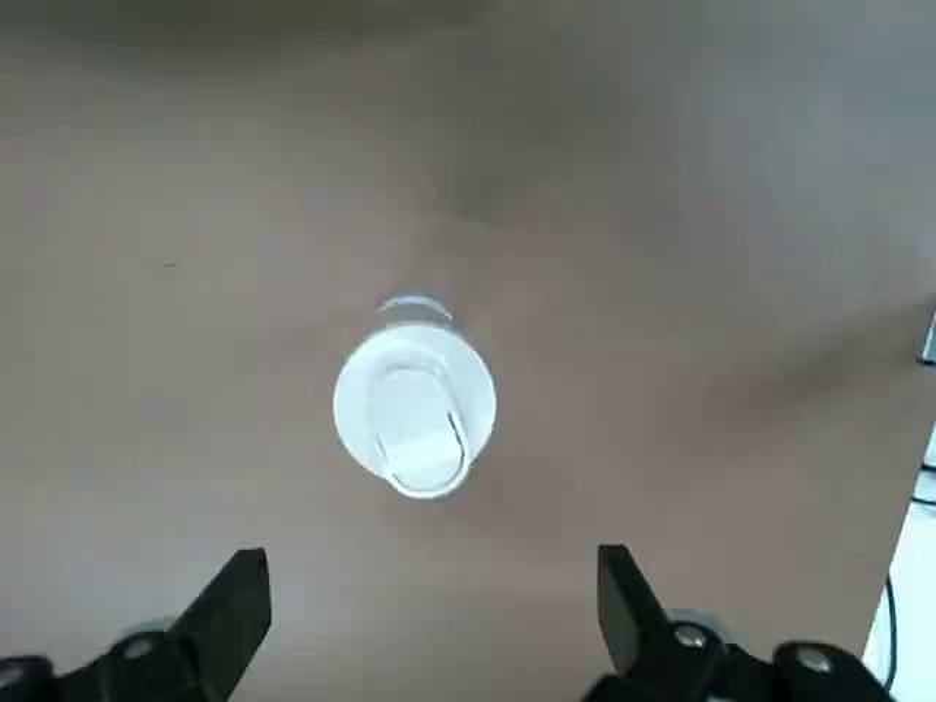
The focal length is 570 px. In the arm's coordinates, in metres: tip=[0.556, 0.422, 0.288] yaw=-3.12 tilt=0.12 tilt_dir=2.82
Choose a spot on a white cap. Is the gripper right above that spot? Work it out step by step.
White cap: at (414, 391)
Where the gripper would land: (418, 369)
Gap right in the image ≈ -0.005 m
Gap up in the image ≈ 0.040 m (measured in the arm's xy plane; from this camera angle, the point appears below the landing spot)
Image right, in the arm's axes = (cos(yaw), sin(yaw)) = (cos(-3.12), sin(-3.12)) = (-1.000, -0.022)
Image up, in the arm's axes = (-sin(yaw), cos(yaw)) = (0.022, -1.000)
Move = gap right × image right + gap up × image up = -0.005 × (-1.000, -0.022) + 0.040 × (0.022, -1.000) = (0.006, -0.040) m
Target = tip + move = (0.556, 0.422) + (0.006, -0.040) = (0.562, 0.382) m
Length of the move = √(0.006² + (-0.040)²) = 0.040 m
Lined up (within 0.02 m)? 0.040 ≥ 0.02, so no
